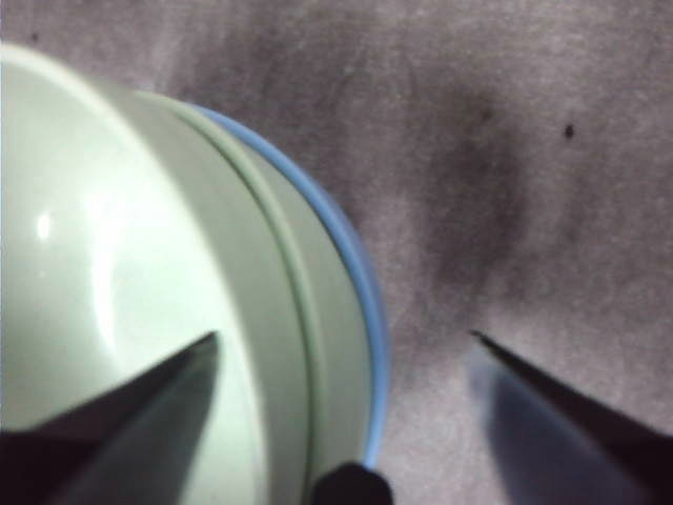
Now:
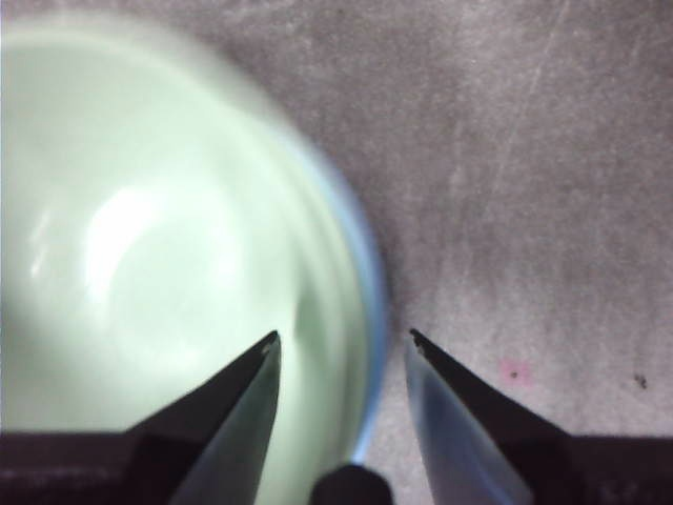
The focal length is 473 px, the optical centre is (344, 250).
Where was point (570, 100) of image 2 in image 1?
out of view
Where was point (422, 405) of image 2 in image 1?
on the gripper
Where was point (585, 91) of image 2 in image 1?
out of view
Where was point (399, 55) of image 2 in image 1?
out of view
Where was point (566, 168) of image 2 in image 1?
out of view
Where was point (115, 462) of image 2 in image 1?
on the gripper
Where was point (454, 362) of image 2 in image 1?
on the gripper
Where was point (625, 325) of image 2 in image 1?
out of view
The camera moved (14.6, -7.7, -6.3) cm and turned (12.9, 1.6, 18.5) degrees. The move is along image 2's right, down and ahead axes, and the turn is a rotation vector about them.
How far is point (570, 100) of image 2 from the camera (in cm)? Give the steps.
Match in image 1: out of view, so can't triangulate
Estimated depth ≈ 15.8 cm
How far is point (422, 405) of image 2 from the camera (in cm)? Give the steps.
Match in image 1: it moves with the camera, so can't triangulate
Estimated depth ≈ 9.0 cm
